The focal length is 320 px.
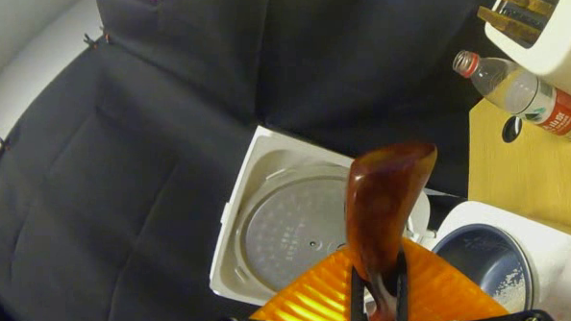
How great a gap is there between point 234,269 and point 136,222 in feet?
2.836

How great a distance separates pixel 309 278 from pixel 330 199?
0.224m

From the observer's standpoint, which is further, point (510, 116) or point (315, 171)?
point (510, 116)

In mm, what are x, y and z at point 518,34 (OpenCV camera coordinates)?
(260, -159, 250)

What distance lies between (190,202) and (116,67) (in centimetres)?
58.6

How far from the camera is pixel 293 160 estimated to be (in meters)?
0.326

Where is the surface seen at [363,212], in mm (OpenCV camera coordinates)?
(23, 19, 93)

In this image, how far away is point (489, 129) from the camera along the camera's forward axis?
0.561 meters

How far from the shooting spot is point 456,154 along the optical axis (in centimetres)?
72.5

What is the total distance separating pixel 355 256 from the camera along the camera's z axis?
108 mm

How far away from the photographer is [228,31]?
652 millimetres

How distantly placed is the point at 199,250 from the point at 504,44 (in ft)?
3.573

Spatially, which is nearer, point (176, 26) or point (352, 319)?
point (352, 319)

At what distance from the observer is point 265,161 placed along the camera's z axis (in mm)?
326

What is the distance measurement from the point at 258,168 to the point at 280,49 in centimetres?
42.5

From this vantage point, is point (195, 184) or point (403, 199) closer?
point (403, 199)

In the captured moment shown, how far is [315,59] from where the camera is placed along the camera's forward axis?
0.629 meters

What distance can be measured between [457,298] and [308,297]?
5.2cm

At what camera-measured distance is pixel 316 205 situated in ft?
1.104

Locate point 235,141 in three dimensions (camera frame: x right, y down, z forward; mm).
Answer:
(-159, -62, 980)

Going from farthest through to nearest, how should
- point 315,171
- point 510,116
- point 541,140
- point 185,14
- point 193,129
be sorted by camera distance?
point 193,129 → point 185,14 → point 510,116 → point 541,140 → point 315,171

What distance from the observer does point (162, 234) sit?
1048 mm

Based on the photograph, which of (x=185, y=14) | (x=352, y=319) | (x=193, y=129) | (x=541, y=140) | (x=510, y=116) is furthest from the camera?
(x=193, y=129)
